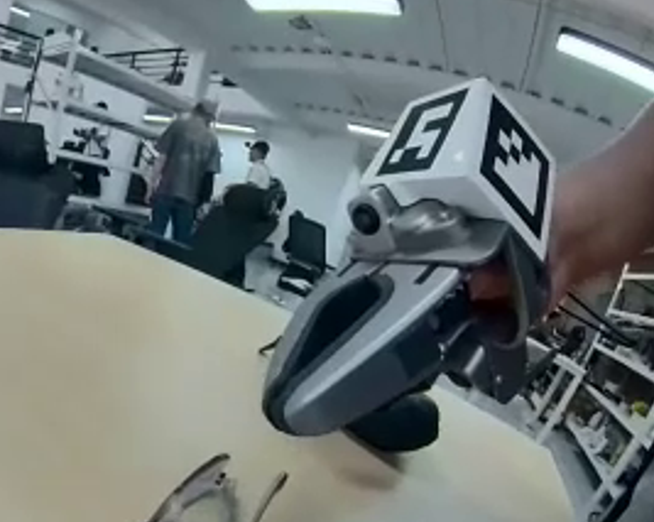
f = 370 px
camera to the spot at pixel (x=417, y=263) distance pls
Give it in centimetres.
That's 20.1 cm.
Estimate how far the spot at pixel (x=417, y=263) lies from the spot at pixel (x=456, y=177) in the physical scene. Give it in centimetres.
Approximately 4.5 cm.
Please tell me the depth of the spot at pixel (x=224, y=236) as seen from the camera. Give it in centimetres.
That's 169.1 cm.
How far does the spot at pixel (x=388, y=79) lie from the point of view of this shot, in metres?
Approximately 4.555 m.
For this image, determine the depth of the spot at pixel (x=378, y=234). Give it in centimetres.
22.0 cm or so.
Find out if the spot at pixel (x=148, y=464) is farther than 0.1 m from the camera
Yes.
